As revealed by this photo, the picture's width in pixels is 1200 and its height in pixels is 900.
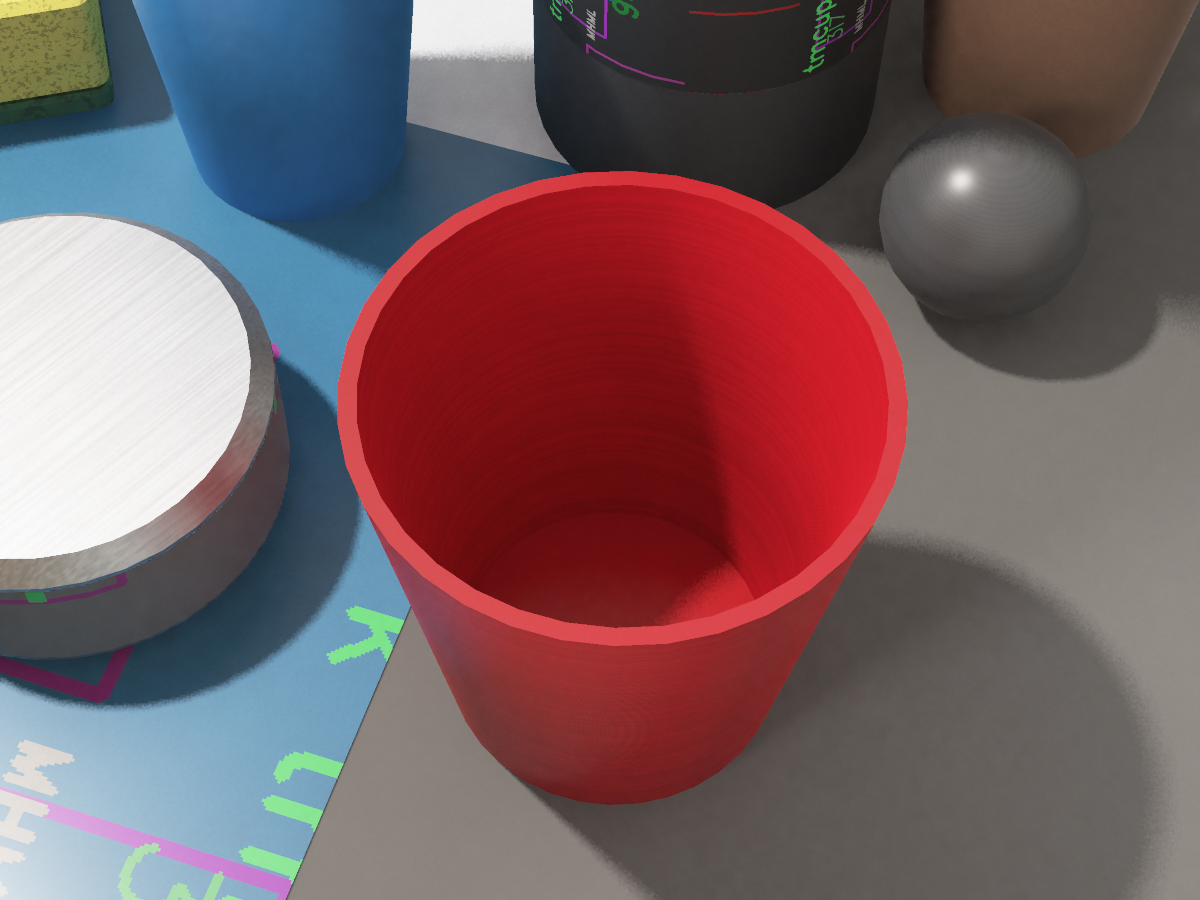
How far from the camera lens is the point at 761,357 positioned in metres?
0.395

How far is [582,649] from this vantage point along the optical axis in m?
0.334

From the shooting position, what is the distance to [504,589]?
43.2cm

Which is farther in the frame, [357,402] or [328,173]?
[328,173]

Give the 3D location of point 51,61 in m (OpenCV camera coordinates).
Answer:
(-0.117, -0.083, 0.484)

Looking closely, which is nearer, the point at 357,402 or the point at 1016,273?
the point at 357,402

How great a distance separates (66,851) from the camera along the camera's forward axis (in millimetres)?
406

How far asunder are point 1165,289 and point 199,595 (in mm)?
211

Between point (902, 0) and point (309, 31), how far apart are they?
15.8cm

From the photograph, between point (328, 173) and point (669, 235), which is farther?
point (328, 173)

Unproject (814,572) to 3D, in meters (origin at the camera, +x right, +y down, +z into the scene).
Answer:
(0.032, 0.018, 0.338)

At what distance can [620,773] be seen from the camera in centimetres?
39.4

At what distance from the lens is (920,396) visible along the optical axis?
462mm

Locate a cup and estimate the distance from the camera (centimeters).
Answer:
(620, 465), 43.1 centimeters

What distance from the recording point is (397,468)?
0.379 meters

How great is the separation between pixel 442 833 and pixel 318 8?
0.507 feet

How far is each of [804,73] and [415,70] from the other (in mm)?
99

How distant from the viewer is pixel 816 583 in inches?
13.27
